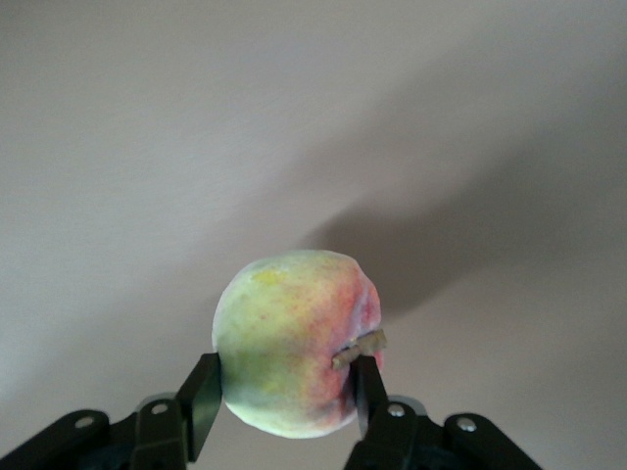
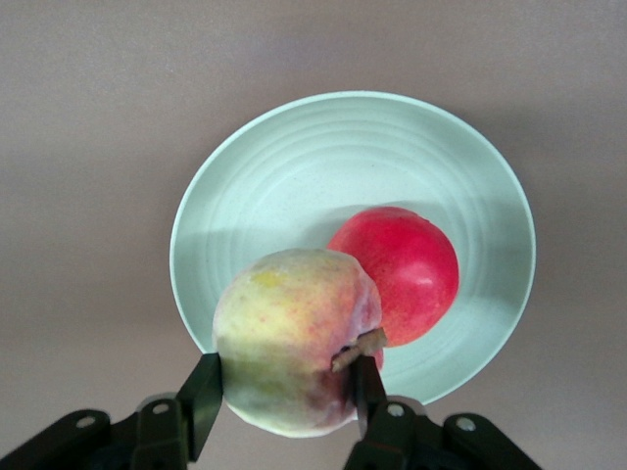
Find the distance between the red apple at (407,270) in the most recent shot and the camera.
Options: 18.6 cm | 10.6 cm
18.6 cm
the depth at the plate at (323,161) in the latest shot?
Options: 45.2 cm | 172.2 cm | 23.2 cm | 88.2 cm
23.2 cm
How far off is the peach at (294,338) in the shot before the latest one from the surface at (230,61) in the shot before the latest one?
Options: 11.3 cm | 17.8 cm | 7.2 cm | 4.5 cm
17.8 cm
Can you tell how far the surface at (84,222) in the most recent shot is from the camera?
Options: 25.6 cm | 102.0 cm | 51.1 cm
25.6 cm
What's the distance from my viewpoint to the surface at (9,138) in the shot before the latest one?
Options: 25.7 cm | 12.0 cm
25.7 cm
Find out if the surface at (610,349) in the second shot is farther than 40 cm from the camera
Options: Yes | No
No
